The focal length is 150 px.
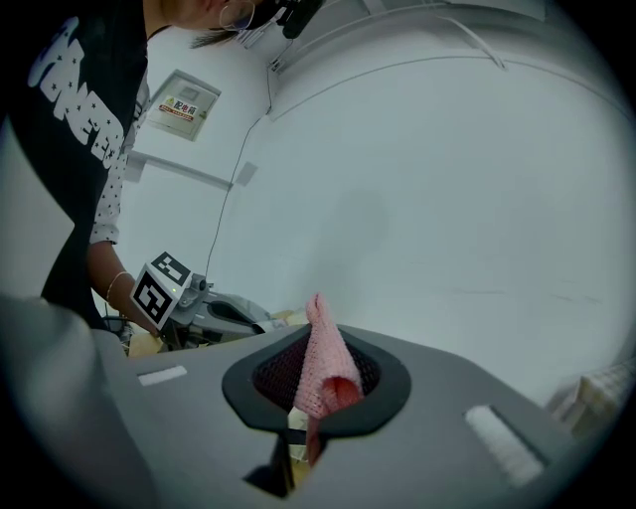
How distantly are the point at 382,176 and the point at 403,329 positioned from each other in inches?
20.99

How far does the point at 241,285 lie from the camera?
96.6 centimetres

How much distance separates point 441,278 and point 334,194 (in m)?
0.503

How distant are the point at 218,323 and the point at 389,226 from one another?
51.3cm

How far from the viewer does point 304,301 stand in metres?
0.644

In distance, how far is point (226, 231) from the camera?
108.9 centimetres

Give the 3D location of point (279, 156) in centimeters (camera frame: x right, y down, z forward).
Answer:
(-26.7, -63.1, 89.1)

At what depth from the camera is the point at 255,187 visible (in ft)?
3.301

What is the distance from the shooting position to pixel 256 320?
0.750ft

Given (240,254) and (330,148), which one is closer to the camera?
(330,148)

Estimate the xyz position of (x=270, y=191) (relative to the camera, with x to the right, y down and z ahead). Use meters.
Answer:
(-0.308, -0.376, 0.885)

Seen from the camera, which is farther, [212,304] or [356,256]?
[356,256]

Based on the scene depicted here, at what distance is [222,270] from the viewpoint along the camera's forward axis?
43.46 inches

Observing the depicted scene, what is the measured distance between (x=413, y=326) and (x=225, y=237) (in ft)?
4.288

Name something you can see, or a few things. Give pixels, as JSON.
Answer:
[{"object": "pink cloth", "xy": [321, 348]}]

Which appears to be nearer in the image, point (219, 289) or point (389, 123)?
point (389, 123)

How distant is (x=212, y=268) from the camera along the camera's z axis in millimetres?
1035

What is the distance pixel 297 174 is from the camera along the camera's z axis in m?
0.763
